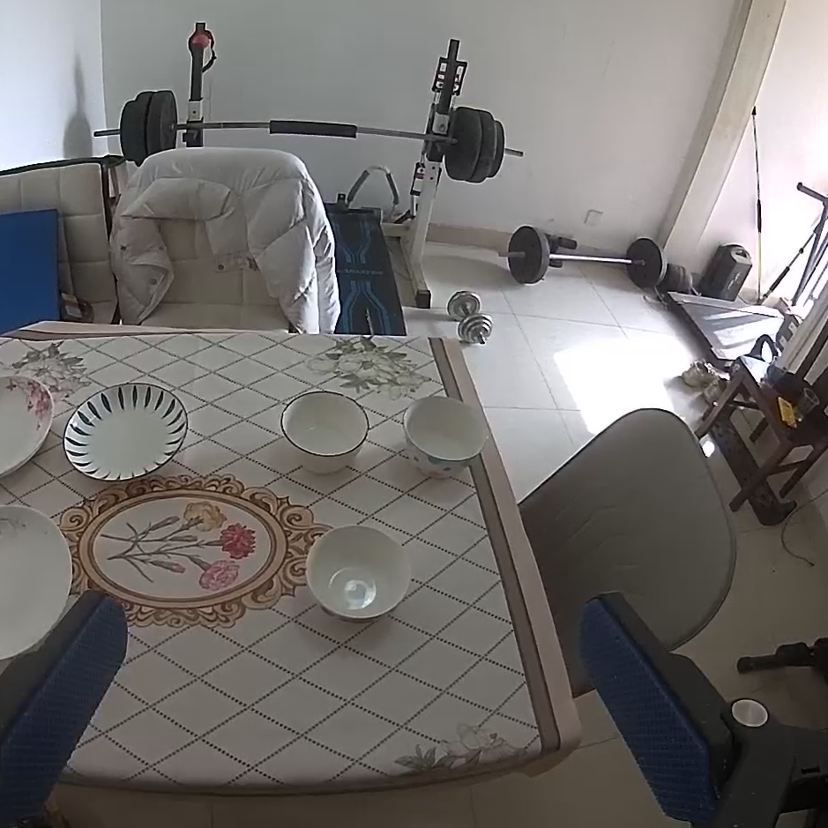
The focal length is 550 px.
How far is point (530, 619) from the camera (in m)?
0.62
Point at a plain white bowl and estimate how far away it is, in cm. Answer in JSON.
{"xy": [358, 570], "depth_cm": 63.0}
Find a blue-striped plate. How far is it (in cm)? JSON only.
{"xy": [126, 429], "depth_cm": 74.4}
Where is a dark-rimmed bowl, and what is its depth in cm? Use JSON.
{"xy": [324, 429], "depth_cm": 75.6}
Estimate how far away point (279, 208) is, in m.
1.24
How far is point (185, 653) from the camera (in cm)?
55.1
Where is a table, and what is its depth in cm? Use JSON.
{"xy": [267, 679], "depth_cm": 54.5}
